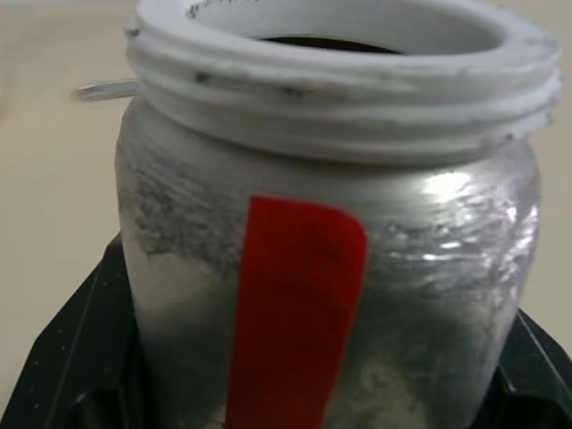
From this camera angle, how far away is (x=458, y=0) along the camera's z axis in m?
0.066

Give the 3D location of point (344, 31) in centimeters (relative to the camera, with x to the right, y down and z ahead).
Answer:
(0.8, -2.4, 7.0)

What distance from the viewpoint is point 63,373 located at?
0.188 feet

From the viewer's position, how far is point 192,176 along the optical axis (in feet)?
0.180

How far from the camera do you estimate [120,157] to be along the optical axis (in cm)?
6.0

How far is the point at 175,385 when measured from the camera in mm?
60

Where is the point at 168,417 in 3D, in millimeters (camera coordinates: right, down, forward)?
(-14, 25, 63)

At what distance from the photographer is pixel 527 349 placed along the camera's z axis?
68 millimetres

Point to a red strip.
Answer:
(287,343)

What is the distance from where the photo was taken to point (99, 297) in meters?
0.067

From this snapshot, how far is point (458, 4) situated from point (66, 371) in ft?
0.208

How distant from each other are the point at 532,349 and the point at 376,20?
46 millimetres

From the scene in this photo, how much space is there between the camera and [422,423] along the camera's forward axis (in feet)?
0.199
